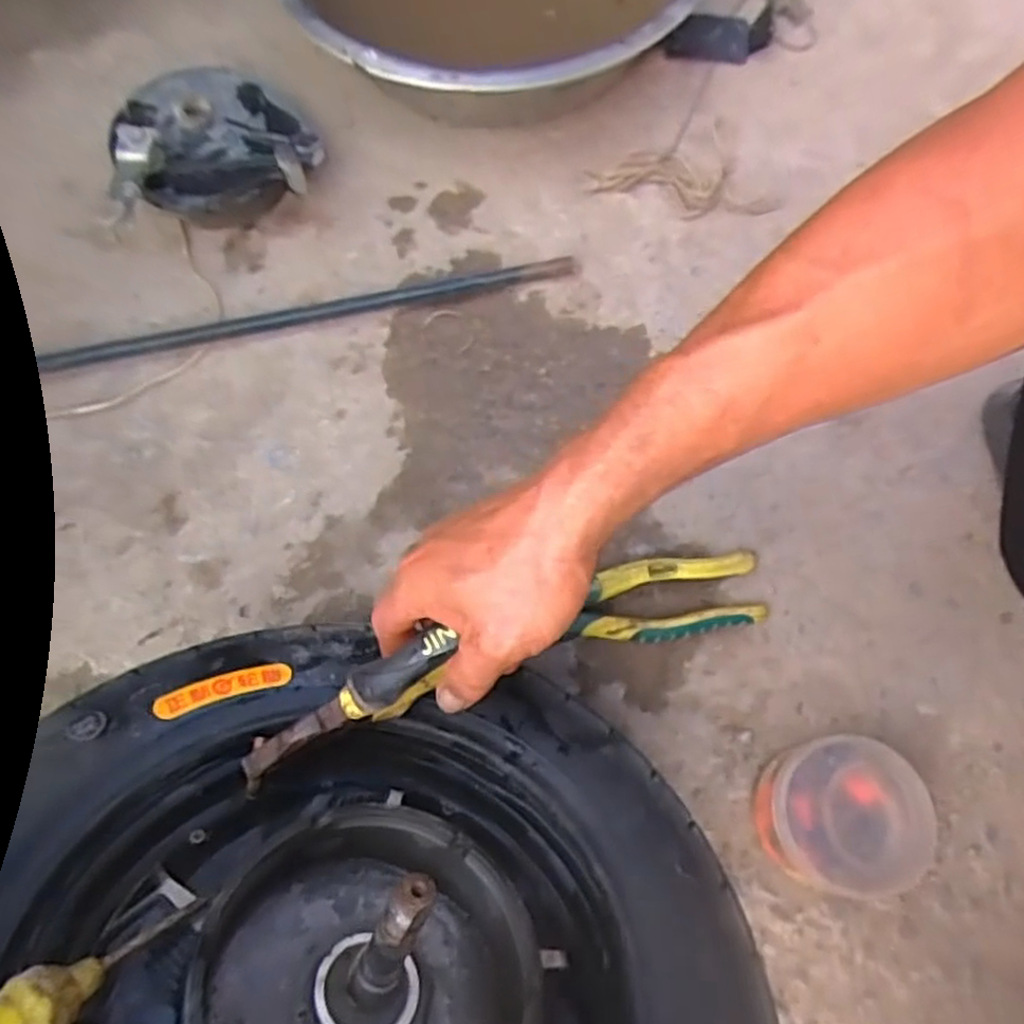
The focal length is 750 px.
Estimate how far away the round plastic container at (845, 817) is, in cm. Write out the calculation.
Endpoints: (753, 816), (936, 816)
Physical size: about 10.8 cm
Size in the image = 936 - 753 = 183 px
Distance from the camera = focal length * physical size / size in the image = 750 * 10.8 / 183 = 44.3 cm
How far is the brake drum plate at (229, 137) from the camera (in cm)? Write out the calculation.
Endpoints: (108, 150), (325, 150)
Physical size: about 17.9 cm
Size in the image = 325 - 108 = 217 px
Distance from the camera = focal length * physical size / size in the image = 750 * 17.9 / 217 = 61.9 cm
